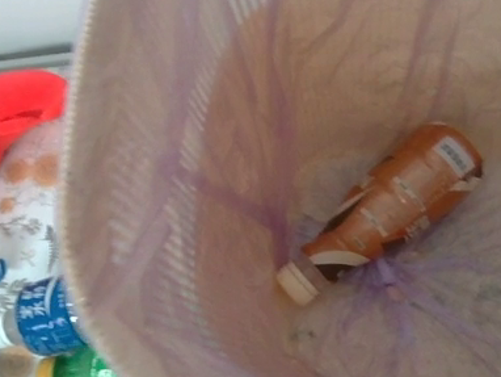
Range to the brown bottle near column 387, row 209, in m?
0.365 m.
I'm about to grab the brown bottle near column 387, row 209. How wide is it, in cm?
5.0 cm.
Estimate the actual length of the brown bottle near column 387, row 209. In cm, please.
16.7 cm.
